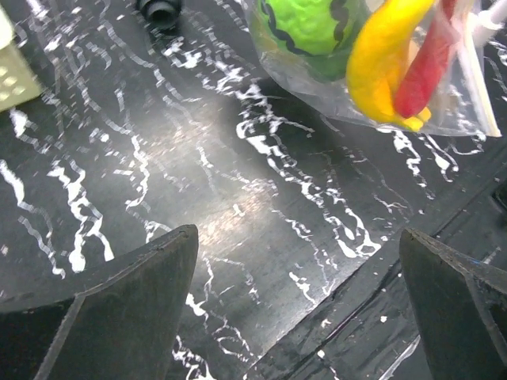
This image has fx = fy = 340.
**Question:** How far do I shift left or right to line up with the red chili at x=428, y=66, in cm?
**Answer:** right by 11.1 centimetres

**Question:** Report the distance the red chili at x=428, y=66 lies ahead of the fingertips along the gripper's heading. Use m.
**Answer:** 0.189 metres

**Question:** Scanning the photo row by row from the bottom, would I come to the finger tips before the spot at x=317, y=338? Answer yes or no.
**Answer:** no

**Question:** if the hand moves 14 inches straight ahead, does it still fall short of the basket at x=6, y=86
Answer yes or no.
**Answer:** no

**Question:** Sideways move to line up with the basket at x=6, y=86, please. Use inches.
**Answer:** left by 11.2 inches

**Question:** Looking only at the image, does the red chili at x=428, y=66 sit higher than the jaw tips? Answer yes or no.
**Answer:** yes

